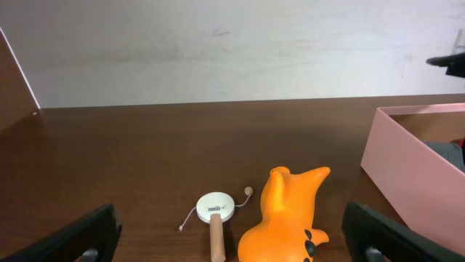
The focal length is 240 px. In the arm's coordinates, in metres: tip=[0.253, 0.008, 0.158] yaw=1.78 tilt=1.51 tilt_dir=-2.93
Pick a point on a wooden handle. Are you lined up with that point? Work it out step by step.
Wooden handle: at (216, 241)
Going straight down, the gripper lands: below the image
Offset right in the image ~ -0.024 m
Offset up in the image ~ 0.098 m
Image right, in the arm's axes = (cos(yaw), sin(yaw)) = (cos(1.78), sin(1.78)) = (-0.208, 0.978)
Image up, in the arm's axes = (-sin(yaw), cos(yaw)) = (-0.978, -0.208)
Move = offset right * image right + offset up * image up = -0.024 * (-0.208, 0.978) + 0.098 * (-0.978, -0.208) = (-0.091, -0.044) m
Goal = tip + move = (0.253, 0.008) + (-0.091, -0.044) = (0.162, -0.036) m
Length of the move = sqrt((-0.091)**2 + (-0.044)**2) = 0.101 m
Lined up (within 0.02 m)? 0.101 >= 0.02, so no
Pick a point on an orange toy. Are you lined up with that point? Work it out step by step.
Orange toy: at (281, 240)
Going straight down, the gripper lands: below the image
Offset right in the image ~ 0.039 m
Offset up in the image ~ 0.066 m
Image right, in the arm's axes = (cos(yaw), sin(yaw)) = (cos(1.78), sin(1.78)) = (-0.208, 0.978)
Image up, in the arm's axes = (-sin(yaw), cos(yaw)) = (-0.978, -0.208)
Move = offset right * image right + offset up * image up = 0.039 * (-0.208, 0.978) + 0.066 * (-0.978, -0.208) = (-0.073, 0.024) m
Goal = tip + move = (0.253, 0.008) + (-0.073, 0.024) = (0.180, 0.032) m
Length of the move = sqrt((-0.073)**2 + 0.024**2) = 0.077 m
Lined up (within 0.02 m)? 0.077 >= 0.02, so no
